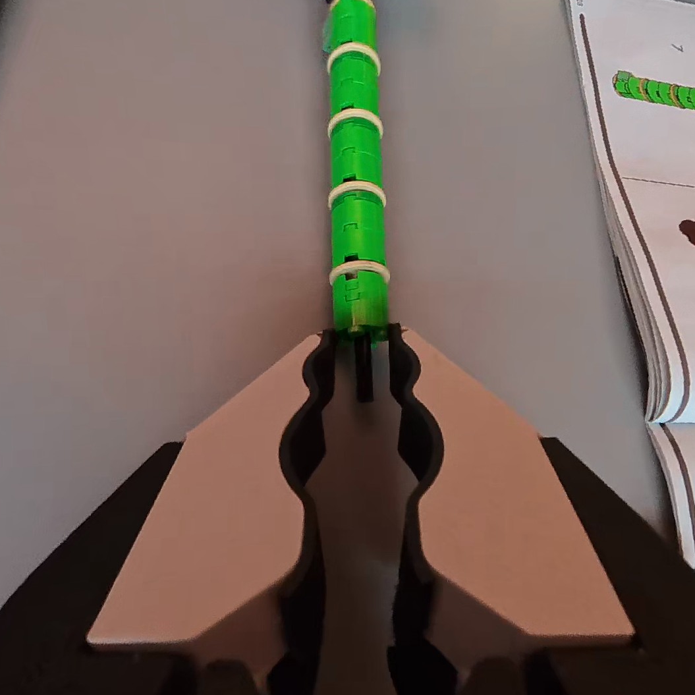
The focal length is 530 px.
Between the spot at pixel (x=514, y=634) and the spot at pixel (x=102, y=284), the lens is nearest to the spot at pixel (x=514, y=634).
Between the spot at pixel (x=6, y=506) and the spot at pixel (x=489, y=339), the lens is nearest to the spot at pixel (x=6, y=506).
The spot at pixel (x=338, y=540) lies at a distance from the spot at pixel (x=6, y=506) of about 8.1 centimeters.
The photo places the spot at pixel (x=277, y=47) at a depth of 19.4 centimeters.
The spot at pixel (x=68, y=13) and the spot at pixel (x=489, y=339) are 17.1 centimeters apart.
